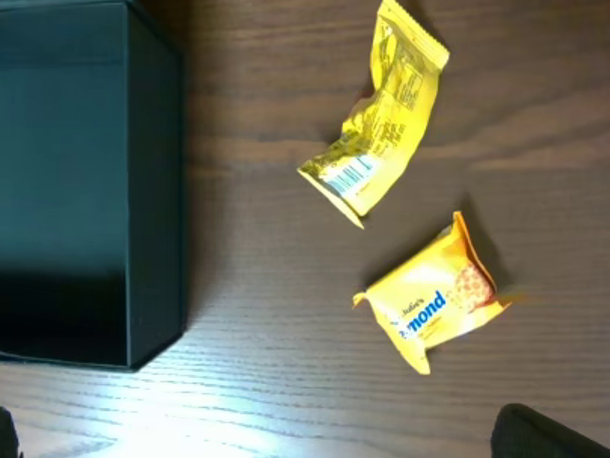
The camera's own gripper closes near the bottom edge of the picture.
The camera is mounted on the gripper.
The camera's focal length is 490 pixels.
The planar move that aligns the end effector with the yellow packet at (x=354, y=173) is 5 cm right and 1 cm up.
The yellow packet at (x=354, y=173) lies ahead of the gripper tips, along the gripper axis, by 18 cm.
